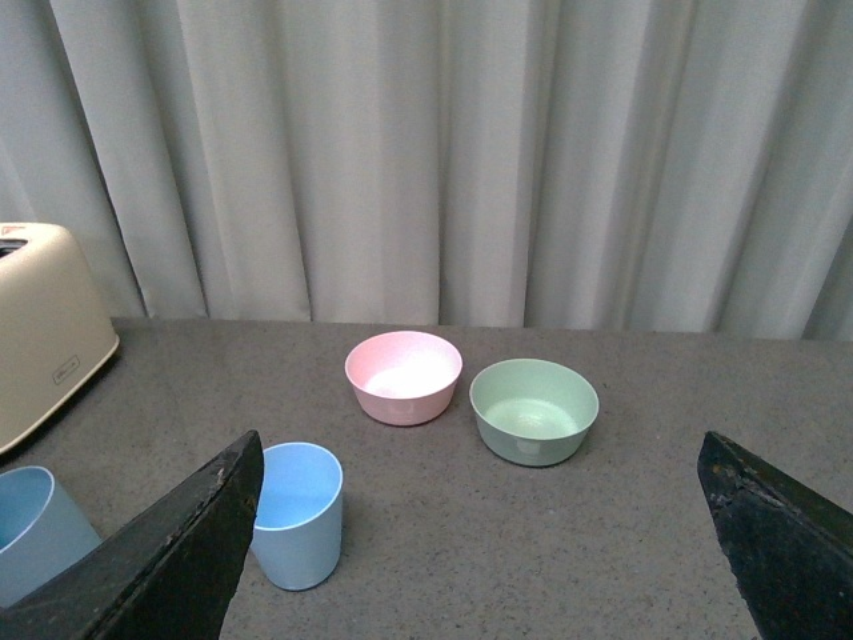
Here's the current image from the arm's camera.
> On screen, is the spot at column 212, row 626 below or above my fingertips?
Below
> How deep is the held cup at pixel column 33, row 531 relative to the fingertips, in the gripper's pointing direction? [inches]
Roughly 5.4 in
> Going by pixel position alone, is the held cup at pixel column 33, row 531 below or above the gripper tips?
Below
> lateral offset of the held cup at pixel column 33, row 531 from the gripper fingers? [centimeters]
Left: 24.6 cm
